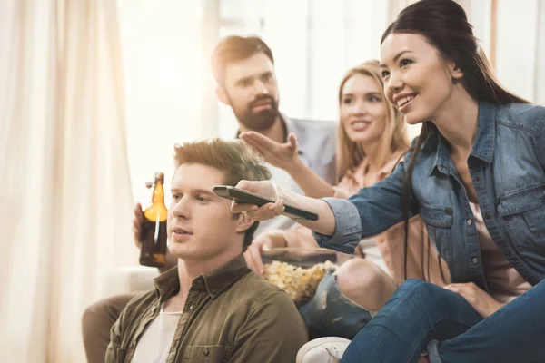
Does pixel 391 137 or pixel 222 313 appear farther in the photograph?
pixel 391 137

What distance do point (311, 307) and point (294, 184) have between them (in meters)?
0.62

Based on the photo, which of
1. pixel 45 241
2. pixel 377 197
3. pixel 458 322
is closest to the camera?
pixel 458 322

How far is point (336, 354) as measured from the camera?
126cm

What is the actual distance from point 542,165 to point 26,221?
6.08 ft

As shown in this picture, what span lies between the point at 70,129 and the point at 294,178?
3.16ft

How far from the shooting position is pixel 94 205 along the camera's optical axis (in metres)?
2.49

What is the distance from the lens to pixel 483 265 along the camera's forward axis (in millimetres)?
1557

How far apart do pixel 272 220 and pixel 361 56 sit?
71 centimetres

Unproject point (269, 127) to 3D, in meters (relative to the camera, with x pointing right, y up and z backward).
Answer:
(-0.01, 0.20, -2.33)

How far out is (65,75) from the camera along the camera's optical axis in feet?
8.21

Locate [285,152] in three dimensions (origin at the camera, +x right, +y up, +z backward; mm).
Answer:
(40, 90, -1932)

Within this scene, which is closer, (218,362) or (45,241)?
(218,362)

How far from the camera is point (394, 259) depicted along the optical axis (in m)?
1.95

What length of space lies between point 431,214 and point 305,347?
52 centimetres

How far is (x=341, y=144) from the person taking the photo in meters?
2.27

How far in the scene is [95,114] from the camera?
2498mm

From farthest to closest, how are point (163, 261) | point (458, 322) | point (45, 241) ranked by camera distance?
point (45, 241)
point (163, 261)
point (458, 322)

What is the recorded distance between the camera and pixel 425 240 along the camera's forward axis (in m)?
1.91

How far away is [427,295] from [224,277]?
47cm

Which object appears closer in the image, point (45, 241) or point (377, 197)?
point (377, 197)

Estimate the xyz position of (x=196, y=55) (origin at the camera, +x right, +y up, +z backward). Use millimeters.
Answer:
(-294, 488, -2467)

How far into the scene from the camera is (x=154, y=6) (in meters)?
2.50
